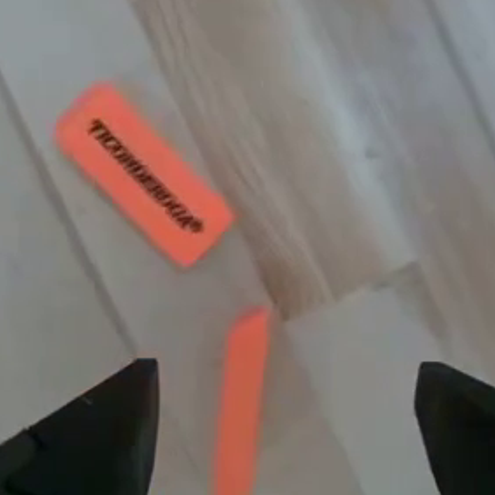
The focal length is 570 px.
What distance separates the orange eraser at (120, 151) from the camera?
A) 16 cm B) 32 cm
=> A)
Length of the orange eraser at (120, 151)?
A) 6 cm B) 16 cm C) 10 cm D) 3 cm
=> A)
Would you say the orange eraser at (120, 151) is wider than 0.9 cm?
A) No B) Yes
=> B)
